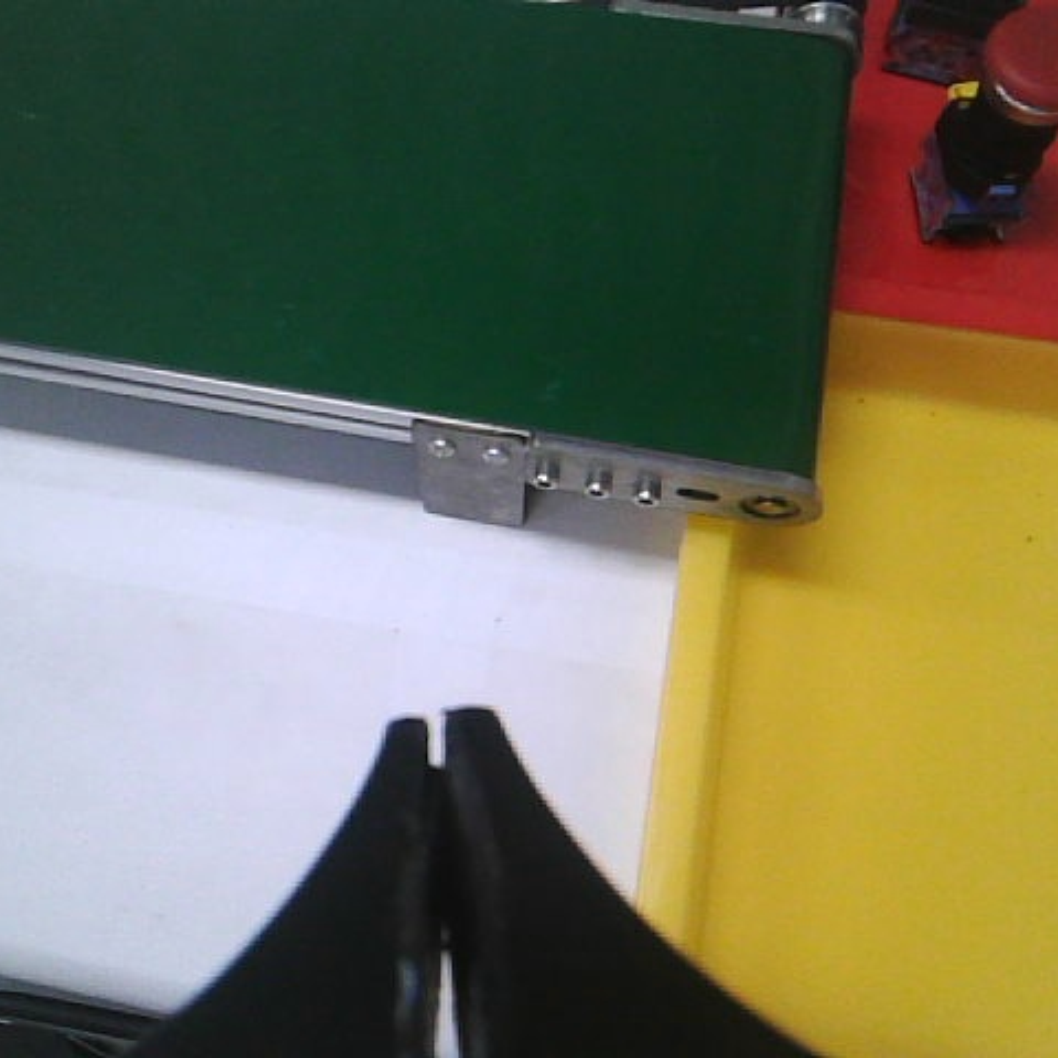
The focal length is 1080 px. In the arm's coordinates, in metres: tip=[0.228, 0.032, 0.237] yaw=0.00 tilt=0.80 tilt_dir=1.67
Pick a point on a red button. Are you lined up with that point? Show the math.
Red button: pixel (1026, 91)
Where the gripper would land if it went straight down: (532, 927)
Error right in the picture ≈ 0.158 m
Error up in the picture ≈ 0.214 m
Picture right, in the arm's axes = (cos(yaw), sin(yaw)) = (cos(0.00), sin(0.00)) = (1.000, 0.000)
Picture up, in the arm's axes = (-sin(yaw), cos(yaw)) = (0.000, 1.000)
Move = error right × picture right + error up × picture up = 0.158 × (1.000, 0.000) + 0.214 × (0.000, 1.000) = (0.158, 0.214) m
Target = tip + move = (0.228, 0.032) + (0.158, 0.214) = (0.386, 0.246) m
Distance to move = √(0.158² + 0.214²) = 0.266 m
Lined up (within 0.02 m)? 0.266 ≥ 0.02, so no
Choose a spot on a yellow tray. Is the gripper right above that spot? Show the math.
Yellow tray: pixel (926, 730)
Where the gripper would land if it went straight down: (532, 927)
Error right in the picture ≈ 0.120 m
Error up in the picture ≈ 0.050 m
Picture right, in the arm's axes = (cos(yaw), sin(yaw)) = (cos(0.00), sin(0.00)) = (1.000, 0.000)
Picture up, in the arm's axes = (-sin(yaw), cos(yaw)) = (0.000, 1.000)
Move = error right × picture right + error up × picture up = 0.120 × (1.000, 0.000) + 0.050 × (0.000, 1.000) = (0.120, 0.050) m
Target = tip + move = (0.228, 0.032) + (0.120, 0.050) = (0.348, 0.082) m
Distance to move = √(0.120² + 0.050²) = 0.130 m
Lined up (within 0.02 m)? 0.130 ≥ 0.02, so no
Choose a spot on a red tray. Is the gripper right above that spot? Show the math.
Red tray: pixel (1037, 274)
Where the gripper would land if it went straight down: (532, 927)
Error right in the picture ≈ 0.186 m
Error up in the picture ≈ 0.202 m
Picture right, in the arm's axes = (cos(yaw), sin(yaw)) = (cos(0.00), sin(0.00)) = (1.000, 0.000)
Picture up, in the arm's axes = (-sin(yaw), cos(yaw)) = (0.000, 1.000)
Move = error right × picture right + error up × picture up = 0.186 × (1.000, 0.000) + 0.202 × (0.000, 1.000) = (0.186, 0.202) m
Target = tip + move = (0.228, 0.032) + (0.186, 0.202) = (0.414, 0.234) m
Distance to move = √(0.186² + 0.202²) = 0.275 m
Lined up (within 0.02 m)? 0.275 ≥ 0.02, so no
